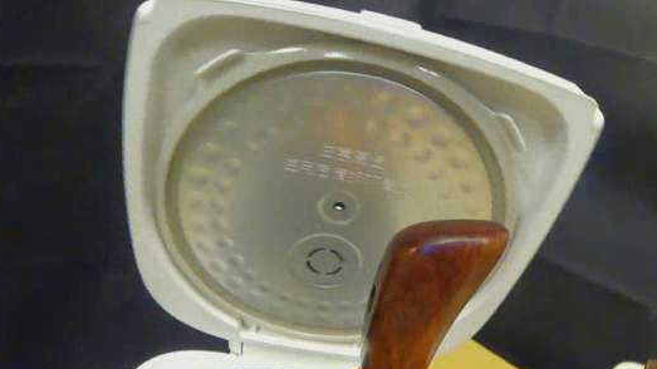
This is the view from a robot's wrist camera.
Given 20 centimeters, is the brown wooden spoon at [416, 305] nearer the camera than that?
yes
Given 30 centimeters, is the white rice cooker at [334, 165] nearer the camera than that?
yes
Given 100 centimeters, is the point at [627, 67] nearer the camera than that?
yes
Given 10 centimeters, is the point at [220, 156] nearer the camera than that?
no
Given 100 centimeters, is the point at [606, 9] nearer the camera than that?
yes
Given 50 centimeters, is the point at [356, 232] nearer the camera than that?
yes
